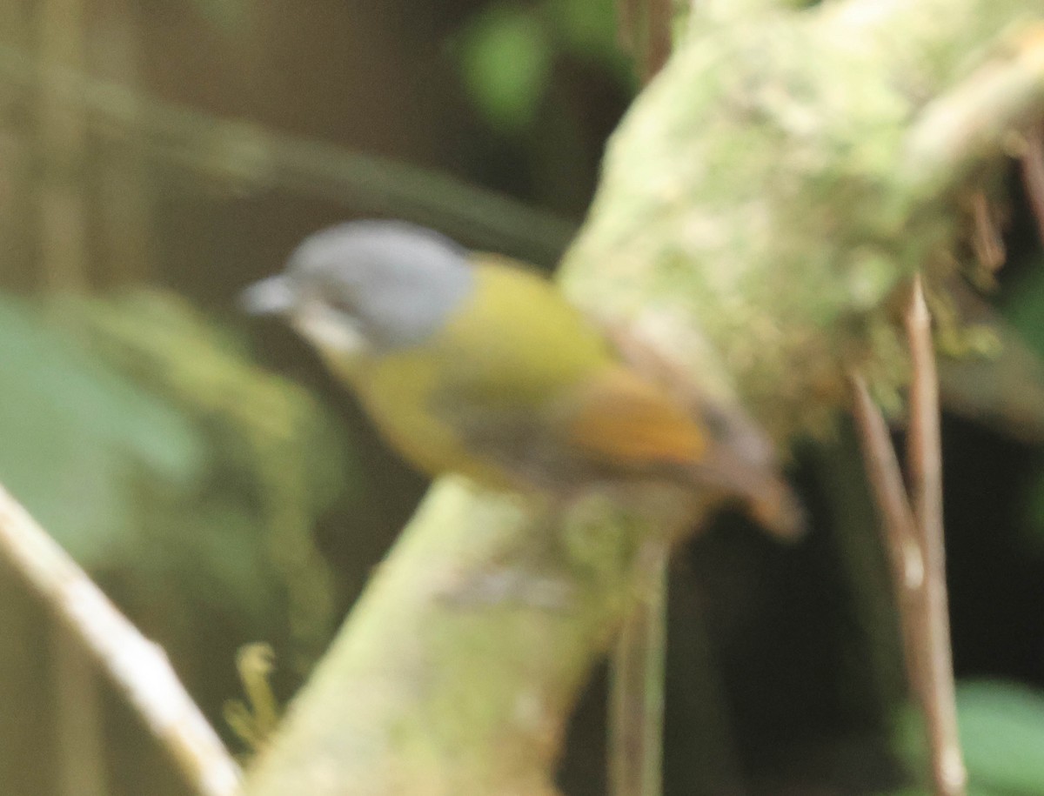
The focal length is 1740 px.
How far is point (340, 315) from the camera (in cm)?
32.8
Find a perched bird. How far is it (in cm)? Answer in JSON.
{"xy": [502, 371], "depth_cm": 32.4}
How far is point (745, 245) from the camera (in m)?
0.307
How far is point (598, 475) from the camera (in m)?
0.317
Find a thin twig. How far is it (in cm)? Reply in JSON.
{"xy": [931, 552], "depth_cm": 32.3}
